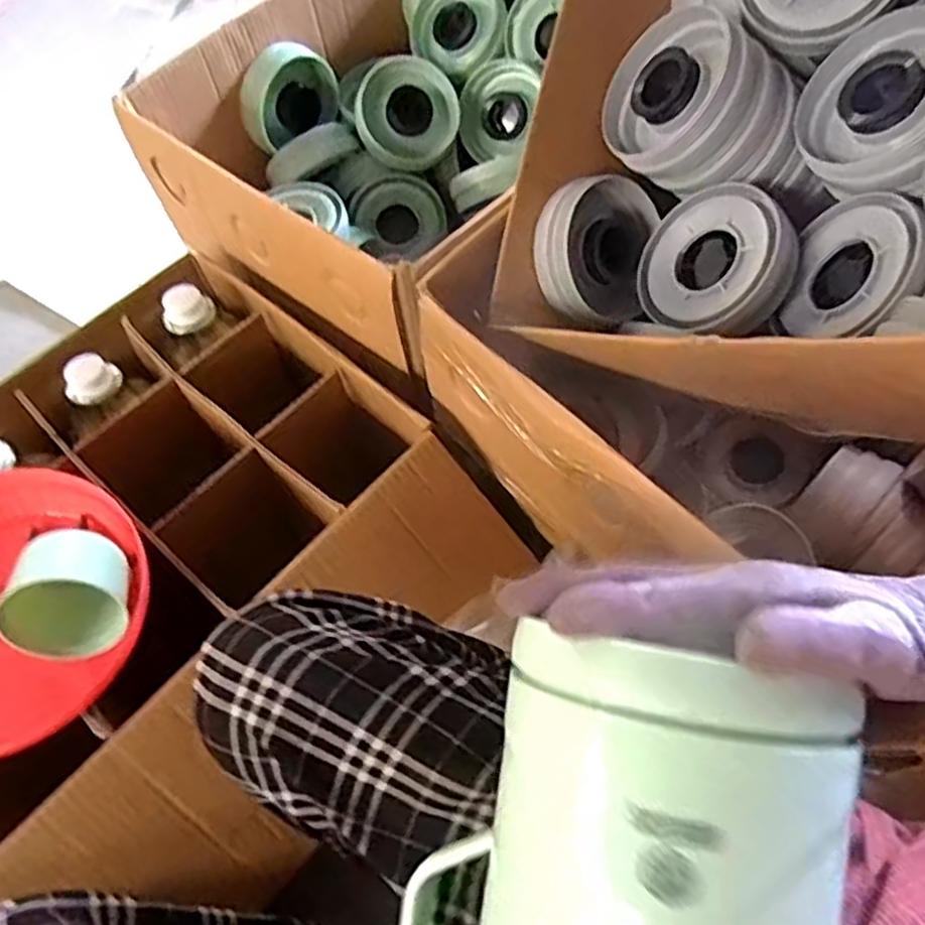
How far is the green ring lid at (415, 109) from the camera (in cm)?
98.6
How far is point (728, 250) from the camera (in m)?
0.641
